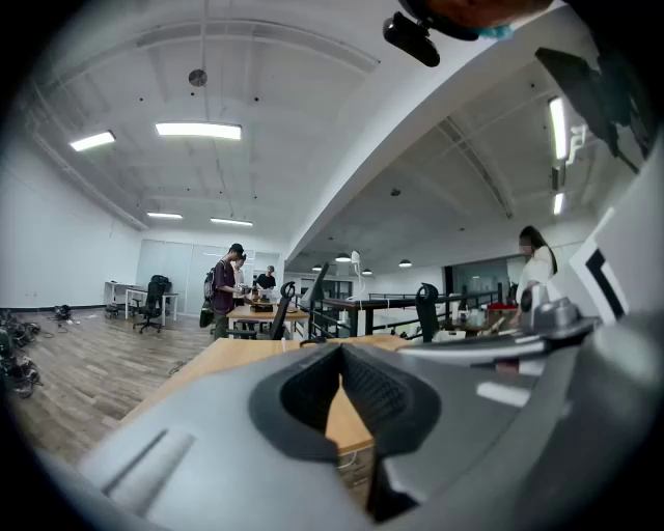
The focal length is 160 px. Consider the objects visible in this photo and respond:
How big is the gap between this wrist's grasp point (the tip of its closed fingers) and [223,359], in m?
0.75

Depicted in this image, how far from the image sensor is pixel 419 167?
249.9 cm

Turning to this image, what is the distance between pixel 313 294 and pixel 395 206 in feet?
12.45

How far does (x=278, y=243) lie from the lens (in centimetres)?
519.8

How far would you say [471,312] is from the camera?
4.528 feet

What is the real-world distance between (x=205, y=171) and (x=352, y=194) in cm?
348.3

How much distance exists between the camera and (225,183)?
311.5cm

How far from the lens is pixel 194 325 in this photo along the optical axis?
2.93 m

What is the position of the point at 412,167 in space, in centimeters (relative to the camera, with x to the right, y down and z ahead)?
(147.6, -186.1, 252.5)

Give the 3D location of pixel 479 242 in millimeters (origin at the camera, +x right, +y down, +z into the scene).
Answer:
(4951, -779, 4198)

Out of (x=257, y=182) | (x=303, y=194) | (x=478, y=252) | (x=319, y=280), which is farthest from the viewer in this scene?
(x=478, y=252)

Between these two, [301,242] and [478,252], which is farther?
[478,252]

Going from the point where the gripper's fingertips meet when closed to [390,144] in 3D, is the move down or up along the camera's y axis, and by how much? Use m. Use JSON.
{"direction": "up", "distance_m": 0.962}

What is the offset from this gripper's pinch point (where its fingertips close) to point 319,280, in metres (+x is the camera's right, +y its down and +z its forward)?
(-0.106, 0.044, 0.854)

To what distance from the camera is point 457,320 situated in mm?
1450

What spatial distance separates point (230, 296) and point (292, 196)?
3.04 metres

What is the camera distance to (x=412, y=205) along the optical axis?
371.0 centimetres

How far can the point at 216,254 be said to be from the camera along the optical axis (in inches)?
167.02

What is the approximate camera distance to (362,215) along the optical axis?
427.1 centimetres

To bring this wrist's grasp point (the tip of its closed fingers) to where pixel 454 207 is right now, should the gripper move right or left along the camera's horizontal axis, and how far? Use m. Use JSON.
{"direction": "right", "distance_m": 3.274}

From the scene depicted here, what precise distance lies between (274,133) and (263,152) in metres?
0.53

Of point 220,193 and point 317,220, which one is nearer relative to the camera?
point 317,220

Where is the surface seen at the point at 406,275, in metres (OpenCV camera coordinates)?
(3.009, 0.442, 6.268)

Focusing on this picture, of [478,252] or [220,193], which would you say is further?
[478,252]

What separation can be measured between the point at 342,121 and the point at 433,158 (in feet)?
5.59

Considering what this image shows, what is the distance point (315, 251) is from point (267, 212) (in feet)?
9.08

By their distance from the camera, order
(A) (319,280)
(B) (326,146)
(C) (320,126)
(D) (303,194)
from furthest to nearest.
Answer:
(D) (303,194) → (B) (326,146) → (C) (320,126) → (A) (319,280)
